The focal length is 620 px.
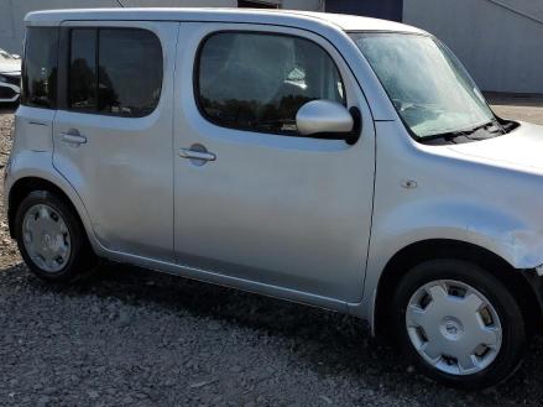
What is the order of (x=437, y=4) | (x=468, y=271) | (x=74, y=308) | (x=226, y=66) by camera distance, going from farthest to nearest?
(x=437, y=4) → (x=74, y=308) → (x=226, y=66) → (x=468, y=271)

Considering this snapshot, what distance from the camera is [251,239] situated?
365cm

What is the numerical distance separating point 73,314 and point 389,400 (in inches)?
86.7

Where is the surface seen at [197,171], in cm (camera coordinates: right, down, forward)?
(-44, -19, 376)

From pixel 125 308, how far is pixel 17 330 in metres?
0.66

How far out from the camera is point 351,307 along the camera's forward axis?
11.2 ft

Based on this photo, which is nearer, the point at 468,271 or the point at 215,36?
the point at 468,271

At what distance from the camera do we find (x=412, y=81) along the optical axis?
3503 mm

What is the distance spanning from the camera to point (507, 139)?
3487mm

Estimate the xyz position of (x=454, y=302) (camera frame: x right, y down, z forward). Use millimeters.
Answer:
(926, 501, 3103)

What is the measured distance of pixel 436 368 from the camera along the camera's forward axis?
3.22m

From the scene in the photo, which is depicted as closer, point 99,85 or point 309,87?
point 309,87

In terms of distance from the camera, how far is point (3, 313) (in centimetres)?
427

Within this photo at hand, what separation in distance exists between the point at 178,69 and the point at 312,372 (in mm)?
1937

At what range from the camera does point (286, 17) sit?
3492mm

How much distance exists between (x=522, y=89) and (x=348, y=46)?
72.0ft

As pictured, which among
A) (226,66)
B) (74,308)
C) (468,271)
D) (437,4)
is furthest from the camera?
(437,4)

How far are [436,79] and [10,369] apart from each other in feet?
9.65

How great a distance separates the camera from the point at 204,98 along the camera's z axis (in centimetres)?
374

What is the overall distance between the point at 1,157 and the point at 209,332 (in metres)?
6.34

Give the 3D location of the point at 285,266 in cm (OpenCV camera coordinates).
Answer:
(8, 36, 357)

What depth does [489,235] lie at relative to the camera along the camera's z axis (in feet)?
9.41
